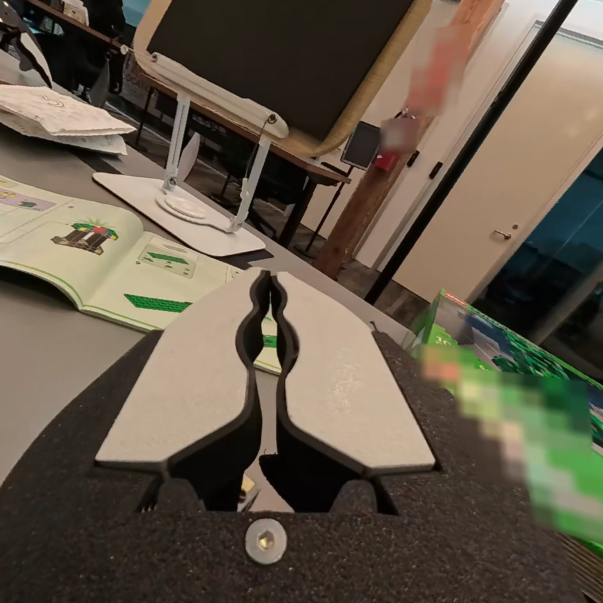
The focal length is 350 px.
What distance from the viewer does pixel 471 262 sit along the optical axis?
3.54 metres

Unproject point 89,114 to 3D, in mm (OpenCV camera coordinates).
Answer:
(-336, -293, 517)

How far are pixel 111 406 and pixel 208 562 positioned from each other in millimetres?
39

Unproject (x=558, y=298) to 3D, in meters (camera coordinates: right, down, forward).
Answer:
(2.293, -0.029, 3.413)

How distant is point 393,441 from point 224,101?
439 mm

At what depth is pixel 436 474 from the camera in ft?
0.21

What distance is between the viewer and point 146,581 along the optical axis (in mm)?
44

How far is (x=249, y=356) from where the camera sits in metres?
0.10

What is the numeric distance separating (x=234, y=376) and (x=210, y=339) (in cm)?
1.5

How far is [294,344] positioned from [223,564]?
0.169 ft

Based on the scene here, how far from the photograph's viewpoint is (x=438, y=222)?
140.49 inches

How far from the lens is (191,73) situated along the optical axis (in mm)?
411

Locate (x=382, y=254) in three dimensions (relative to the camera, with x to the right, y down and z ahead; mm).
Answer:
(823, -503, 3808)

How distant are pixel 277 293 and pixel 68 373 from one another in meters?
0.15

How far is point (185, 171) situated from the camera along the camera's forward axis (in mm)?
2535

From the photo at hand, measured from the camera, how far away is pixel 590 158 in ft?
10.02

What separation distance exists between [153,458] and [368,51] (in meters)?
0.44

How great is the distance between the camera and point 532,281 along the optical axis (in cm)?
347.4
